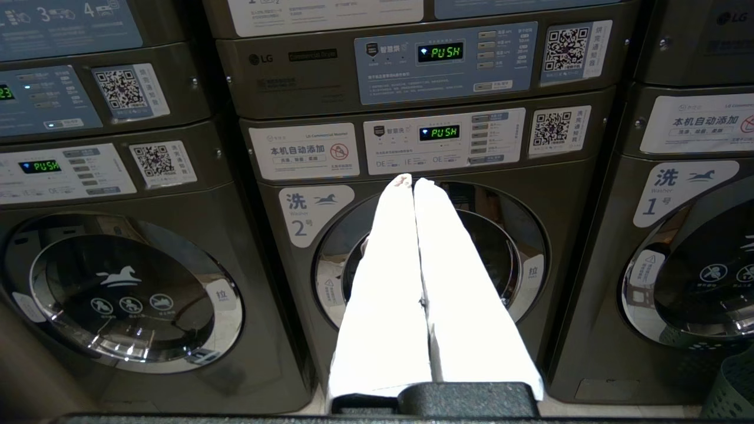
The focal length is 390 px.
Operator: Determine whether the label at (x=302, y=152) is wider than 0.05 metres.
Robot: Yes.
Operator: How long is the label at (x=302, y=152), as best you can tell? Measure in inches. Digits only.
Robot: 7.5
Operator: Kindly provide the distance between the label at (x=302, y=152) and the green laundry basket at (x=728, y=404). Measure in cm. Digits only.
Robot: 116.8
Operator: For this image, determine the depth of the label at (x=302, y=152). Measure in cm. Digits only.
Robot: 70.8
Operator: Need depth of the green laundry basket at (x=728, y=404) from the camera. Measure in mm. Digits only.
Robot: 930
